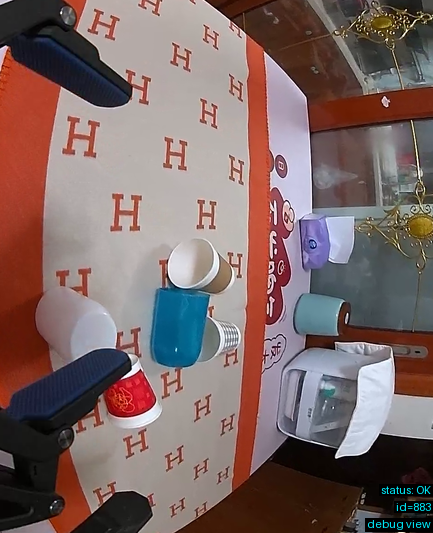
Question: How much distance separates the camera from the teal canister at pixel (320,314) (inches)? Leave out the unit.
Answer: 27.2

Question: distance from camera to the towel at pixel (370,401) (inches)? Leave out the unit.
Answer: 22.0

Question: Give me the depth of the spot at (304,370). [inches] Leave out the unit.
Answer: 26.5

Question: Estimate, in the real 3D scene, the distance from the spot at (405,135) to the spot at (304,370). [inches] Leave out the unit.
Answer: 27.1

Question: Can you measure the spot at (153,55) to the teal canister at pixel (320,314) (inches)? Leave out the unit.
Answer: 26.2

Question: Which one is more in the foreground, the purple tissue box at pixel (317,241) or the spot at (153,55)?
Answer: spot at (153,55)

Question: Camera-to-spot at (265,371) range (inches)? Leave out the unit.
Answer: 25.7

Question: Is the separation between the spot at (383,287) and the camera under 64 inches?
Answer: Yes

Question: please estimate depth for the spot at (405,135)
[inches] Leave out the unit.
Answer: 24.1

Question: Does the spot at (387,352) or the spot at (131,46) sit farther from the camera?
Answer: spot at (387,352)

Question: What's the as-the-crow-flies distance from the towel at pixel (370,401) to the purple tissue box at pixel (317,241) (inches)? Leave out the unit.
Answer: 17.0

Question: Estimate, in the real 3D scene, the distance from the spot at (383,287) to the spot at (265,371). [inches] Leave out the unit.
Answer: 15.8

